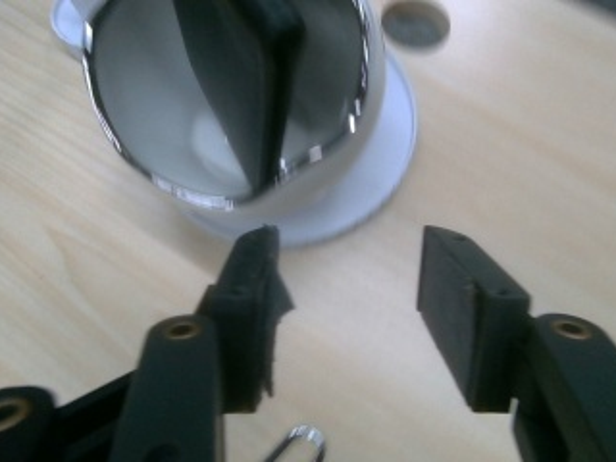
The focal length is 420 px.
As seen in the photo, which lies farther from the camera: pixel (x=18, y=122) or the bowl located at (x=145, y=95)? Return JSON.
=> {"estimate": "pixel (x=18, y=122)"}
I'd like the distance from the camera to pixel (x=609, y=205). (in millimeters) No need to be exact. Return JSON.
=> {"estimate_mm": 268}
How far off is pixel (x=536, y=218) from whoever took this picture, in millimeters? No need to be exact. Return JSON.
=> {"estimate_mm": 262}
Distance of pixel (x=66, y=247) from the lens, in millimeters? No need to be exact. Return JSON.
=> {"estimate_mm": 242}
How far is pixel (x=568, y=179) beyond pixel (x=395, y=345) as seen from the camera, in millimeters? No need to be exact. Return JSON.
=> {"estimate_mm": 39}
